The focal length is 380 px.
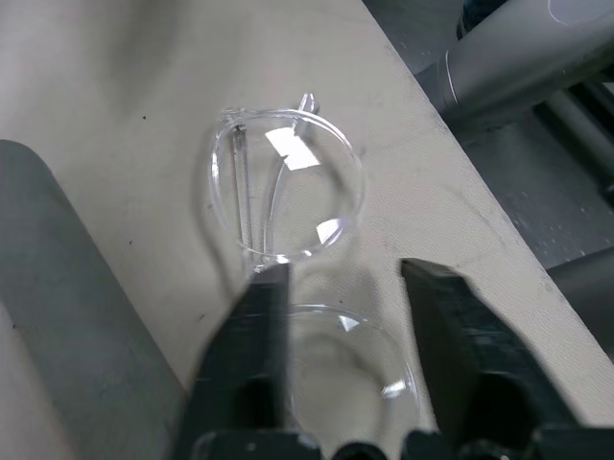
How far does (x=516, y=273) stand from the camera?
12.9cm

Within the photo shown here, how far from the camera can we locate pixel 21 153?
11.6 centimetres

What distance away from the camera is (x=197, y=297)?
11.9 centimetres

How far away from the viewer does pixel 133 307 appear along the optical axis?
0.117 m

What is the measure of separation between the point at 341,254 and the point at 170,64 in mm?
99

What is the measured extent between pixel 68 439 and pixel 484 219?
134 millimetres

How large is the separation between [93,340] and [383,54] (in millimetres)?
143

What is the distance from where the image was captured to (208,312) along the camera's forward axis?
0.386 feet

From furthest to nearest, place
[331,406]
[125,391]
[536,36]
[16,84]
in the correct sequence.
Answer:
[536,36]
[16,84]
[331,406]
[125,391]

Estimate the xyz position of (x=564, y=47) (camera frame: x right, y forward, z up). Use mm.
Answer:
(201, 294, 146)

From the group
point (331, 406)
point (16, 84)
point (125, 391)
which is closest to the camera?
point (125, 391)

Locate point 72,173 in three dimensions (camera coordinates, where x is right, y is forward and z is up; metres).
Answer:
(-0.081, 0.127, 0.020)

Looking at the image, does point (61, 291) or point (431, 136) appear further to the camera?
point (431, 136)

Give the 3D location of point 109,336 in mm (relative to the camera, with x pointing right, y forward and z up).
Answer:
(-49, 93, -26)

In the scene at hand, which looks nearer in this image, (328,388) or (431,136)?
(328,388)

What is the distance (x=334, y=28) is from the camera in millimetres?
158

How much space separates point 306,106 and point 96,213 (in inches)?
3.31

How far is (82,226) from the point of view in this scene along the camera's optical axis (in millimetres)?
119

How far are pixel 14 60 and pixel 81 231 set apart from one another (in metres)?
0.081

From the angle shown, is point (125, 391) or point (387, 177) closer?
point (125, 391)

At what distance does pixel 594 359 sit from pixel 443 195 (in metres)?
0.072

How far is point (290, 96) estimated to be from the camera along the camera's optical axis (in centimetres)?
14.7

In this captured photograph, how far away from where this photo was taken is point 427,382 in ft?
0.303
